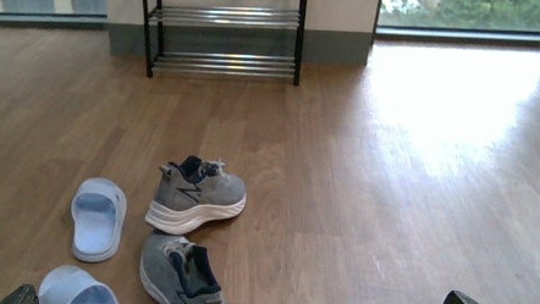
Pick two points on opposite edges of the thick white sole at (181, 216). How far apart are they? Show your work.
Actual span ≈ 18.1 cm
Endpoints: (145, 219), (239, 213)
Span in the image = √((239 - 145)² + (219 - 213)²) = 94 px
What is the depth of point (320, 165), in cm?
113.1
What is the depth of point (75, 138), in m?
1.254
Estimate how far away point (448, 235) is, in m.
0.915
